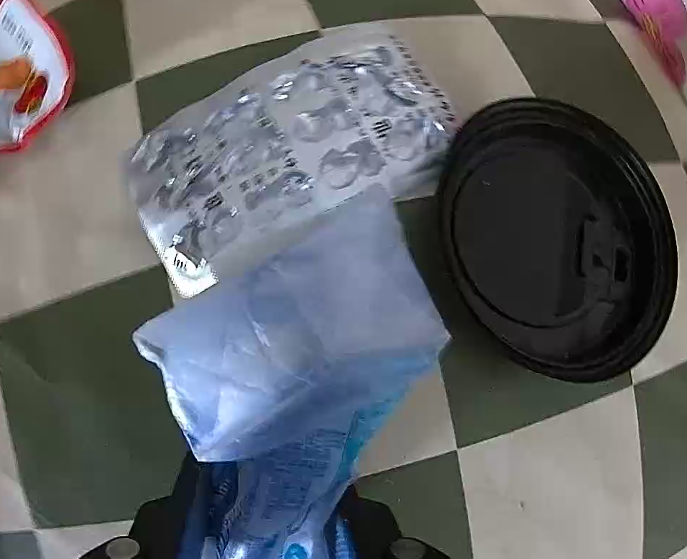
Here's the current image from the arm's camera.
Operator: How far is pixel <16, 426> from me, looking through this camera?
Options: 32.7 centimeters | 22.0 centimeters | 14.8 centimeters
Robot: 14.8 centimeters
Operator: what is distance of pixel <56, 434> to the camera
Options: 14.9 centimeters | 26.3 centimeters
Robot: 14.9 centimeters
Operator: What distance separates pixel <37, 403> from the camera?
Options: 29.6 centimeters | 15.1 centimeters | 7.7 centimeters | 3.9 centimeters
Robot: 15.1 centimeters
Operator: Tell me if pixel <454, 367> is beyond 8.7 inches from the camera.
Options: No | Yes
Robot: No
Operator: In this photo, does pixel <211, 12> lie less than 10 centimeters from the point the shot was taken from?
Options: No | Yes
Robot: No
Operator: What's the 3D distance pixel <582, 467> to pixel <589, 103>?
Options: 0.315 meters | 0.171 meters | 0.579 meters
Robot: 0.171 meters
